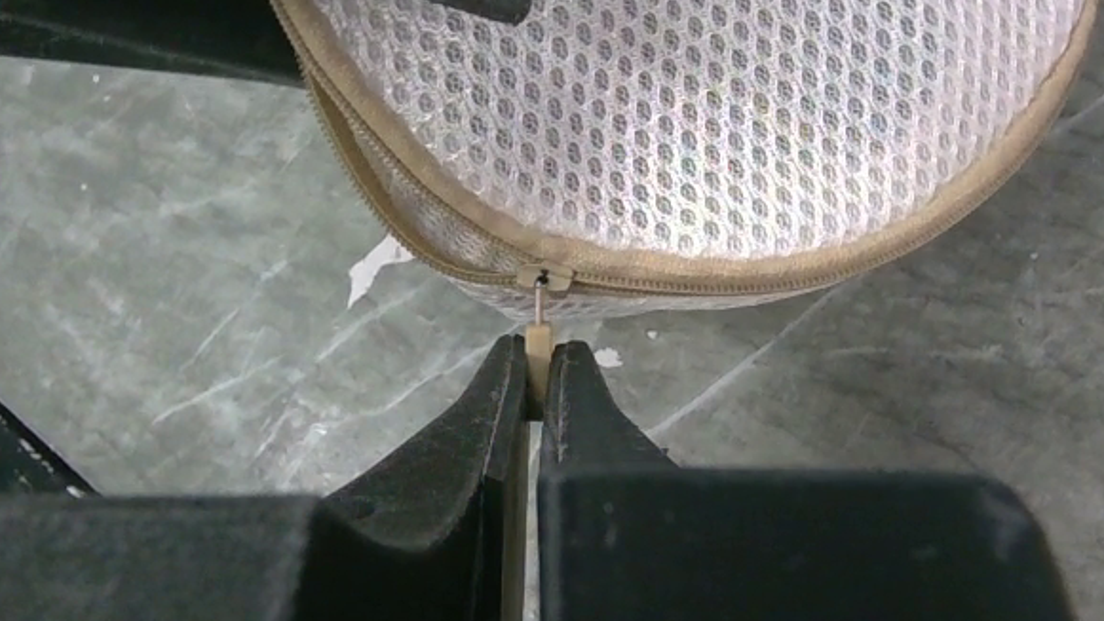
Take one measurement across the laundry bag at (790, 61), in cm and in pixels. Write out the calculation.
Physical size ~ 14.5 cm
Endpoints: (303, 61), (1078, 61)
Apparent size = 1078 - 303 = 775 px
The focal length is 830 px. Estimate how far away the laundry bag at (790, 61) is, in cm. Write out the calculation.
Distance = focal length * physical size / apparent size = 830 * 14.5 / 775 = 15.5 cm
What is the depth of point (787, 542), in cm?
3.2
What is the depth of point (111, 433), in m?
0.285
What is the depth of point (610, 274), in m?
0.142
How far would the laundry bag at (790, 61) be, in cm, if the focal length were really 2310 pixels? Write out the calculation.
Distance = focal length * physical size / apparent size = 2310 * 14.5 / 775 = 43.2 cm
